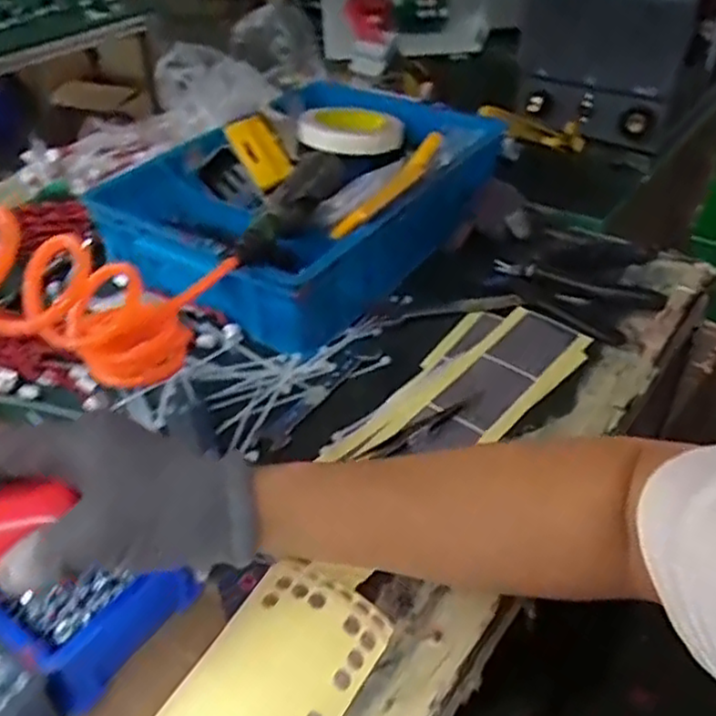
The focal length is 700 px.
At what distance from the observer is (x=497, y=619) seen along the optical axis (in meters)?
0.401

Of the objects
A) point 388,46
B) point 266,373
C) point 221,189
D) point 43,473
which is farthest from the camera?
point 388,46

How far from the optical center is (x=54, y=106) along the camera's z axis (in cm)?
252.2

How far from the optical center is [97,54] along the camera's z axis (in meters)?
2.365

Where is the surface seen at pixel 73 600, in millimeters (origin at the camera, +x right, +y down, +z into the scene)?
(-156, 133, 384)

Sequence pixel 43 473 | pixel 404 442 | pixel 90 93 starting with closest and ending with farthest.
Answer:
pixel 43 473
pixel 404 442
pixel 90 93

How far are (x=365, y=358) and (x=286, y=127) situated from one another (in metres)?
0.324

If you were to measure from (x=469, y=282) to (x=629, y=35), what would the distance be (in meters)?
0.469

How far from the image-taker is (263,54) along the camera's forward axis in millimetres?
1056

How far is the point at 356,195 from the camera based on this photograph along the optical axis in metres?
0.642

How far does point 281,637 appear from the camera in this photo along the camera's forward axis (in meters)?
0.382

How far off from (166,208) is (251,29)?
1.491 feet

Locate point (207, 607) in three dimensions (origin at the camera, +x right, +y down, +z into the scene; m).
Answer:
(-0.089, 0.147, 0.414)

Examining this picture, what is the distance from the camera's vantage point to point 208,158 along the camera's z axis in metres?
0.754

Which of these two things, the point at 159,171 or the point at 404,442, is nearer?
the point at 404,442

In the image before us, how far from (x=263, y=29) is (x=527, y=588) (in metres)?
0.918

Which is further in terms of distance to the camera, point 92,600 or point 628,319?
point 628,319

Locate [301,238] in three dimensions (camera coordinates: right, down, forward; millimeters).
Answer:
(-51, -109, 640)

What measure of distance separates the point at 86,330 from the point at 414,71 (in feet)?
2.377

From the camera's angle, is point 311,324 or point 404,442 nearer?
point 404,442

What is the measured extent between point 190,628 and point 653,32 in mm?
852

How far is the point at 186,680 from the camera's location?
0.366 m

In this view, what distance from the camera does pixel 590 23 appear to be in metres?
0.936
